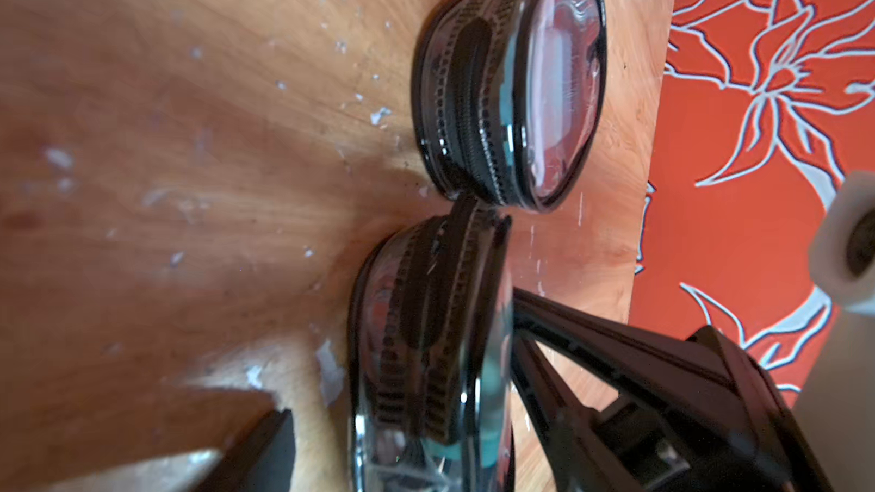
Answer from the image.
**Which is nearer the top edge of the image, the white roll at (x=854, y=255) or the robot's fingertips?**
the white roll at (x=854, y=255)

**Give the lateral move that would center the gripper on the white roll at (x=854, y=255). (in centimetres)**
11.4 centimetres right

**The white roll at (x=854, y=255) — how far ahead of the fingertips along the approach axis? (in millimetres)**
about 20 millimetres

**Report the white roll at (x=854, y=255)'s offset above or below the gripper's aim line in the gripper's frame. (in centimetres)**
3.7 centimetres up

